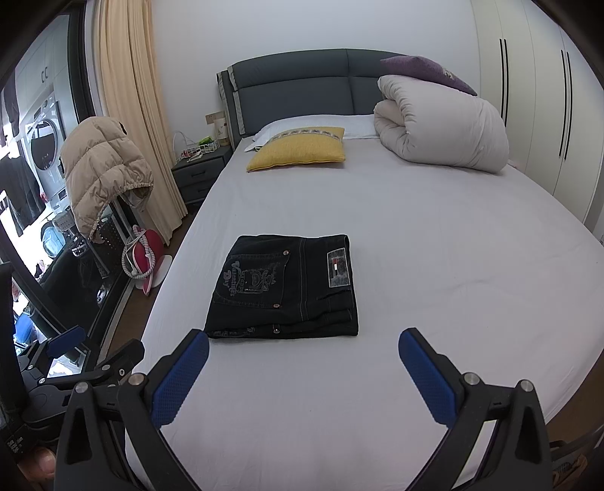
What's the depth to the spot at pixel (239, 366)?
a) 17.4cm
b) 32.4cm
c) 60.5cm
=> b)
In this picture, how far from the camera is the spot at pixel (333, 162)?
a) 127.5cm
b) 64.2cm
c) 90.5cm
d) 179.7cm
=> c)
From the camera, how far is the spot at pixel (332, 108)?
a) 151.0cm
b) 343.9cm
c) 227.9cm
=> a)
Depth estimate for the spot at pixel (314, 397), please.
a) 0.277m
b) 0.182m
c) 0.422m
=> a)
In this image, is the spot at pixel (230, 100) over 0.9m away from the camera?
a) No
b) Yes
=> b)
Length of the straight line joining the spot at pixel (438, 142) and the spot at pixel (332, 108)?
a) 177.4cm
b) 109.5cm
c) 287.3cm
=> b)
